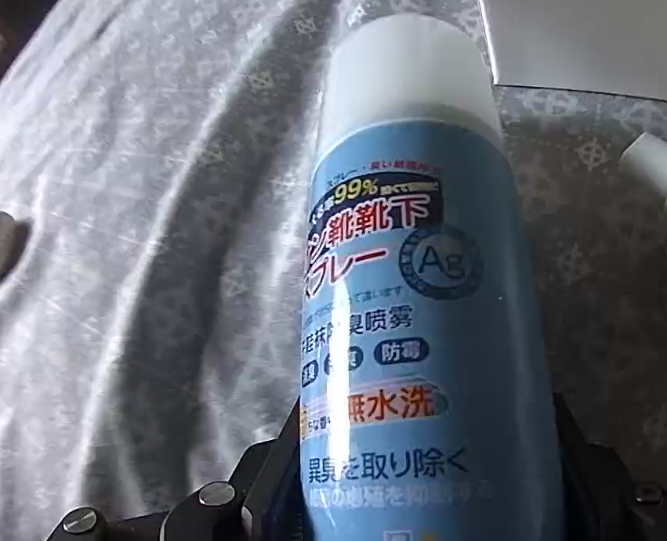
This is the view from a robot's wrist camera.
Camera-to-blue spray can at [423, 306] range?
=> 87 mm.
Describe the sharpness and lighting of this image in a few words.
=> Slightly soft and grainy, with dim, uneven lighting
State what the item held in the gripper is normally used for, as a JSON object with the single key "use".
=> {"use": "spraying shoes and socks to remove odors"}
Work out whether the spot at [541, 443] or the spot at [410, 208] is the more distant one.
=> The spot at [410, 208].
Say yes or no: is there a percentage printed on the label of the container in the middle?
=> Yes, 99%
